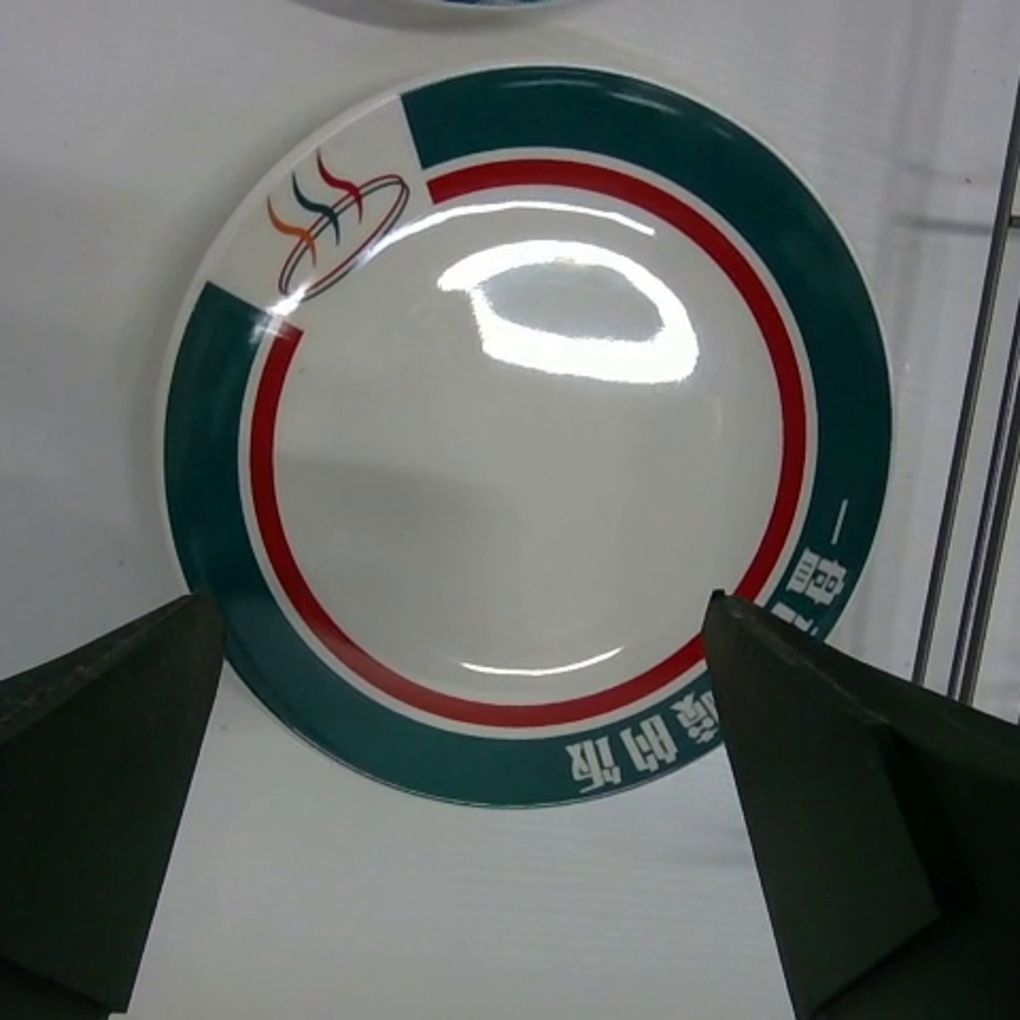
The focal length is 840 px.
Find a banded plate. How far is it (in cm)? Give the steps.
Position in the image: (532, 426)
Opposite edges: (528, 66), (528, 806)
Size in pixels = 806 - 66 = 740 px
Real size ≈ 19.8 cm
Depth = focal length * real size / size in pixels = 840 * 19.8 / 740 = 22.5 cm
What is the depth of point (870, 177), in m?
0.23
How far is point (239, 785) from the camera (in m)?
0.24
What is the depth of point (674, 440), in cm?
24.0
